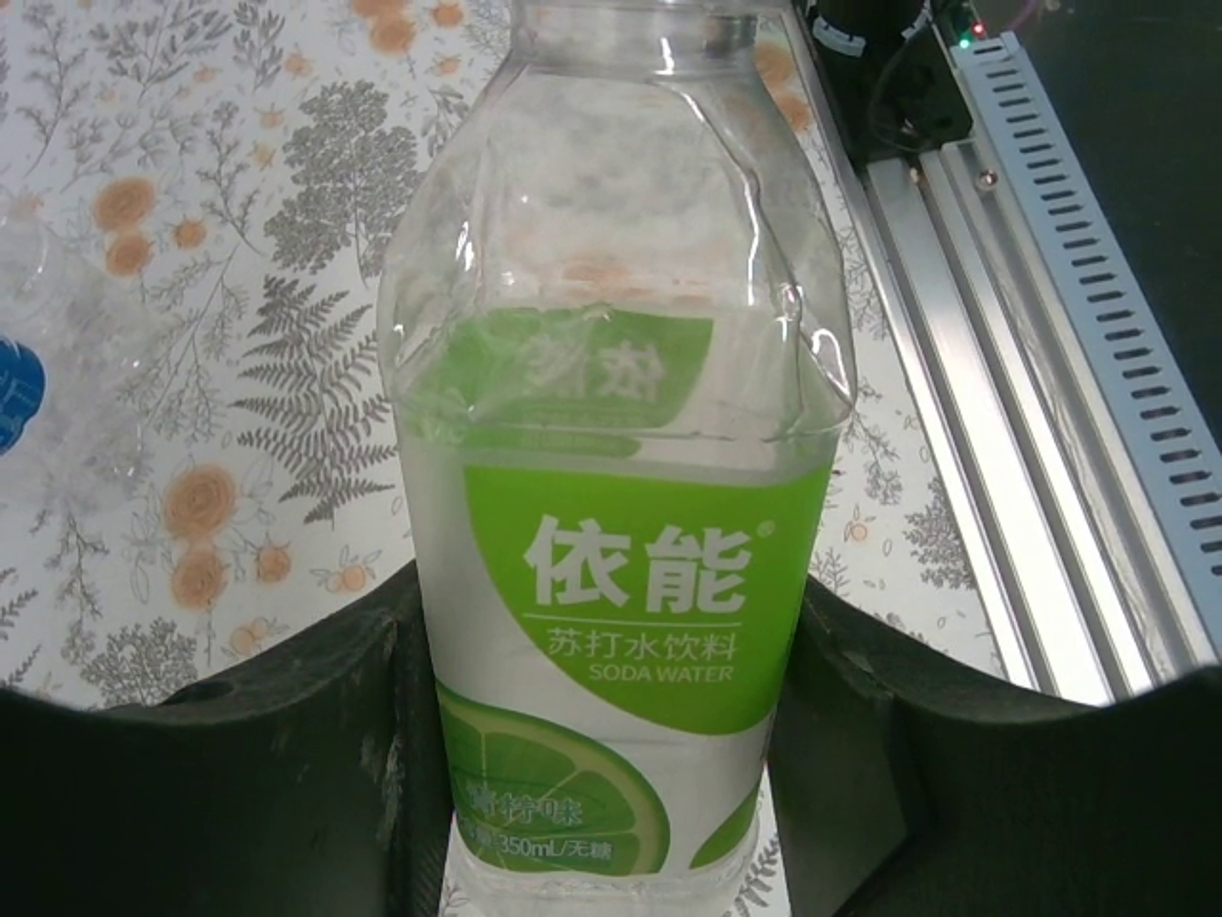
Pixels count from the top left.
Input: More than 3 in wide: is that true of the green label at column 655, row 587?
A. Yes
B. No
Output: B
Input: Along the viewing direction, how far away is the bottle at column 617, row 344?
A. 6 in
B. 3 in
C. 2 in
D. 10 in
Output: B
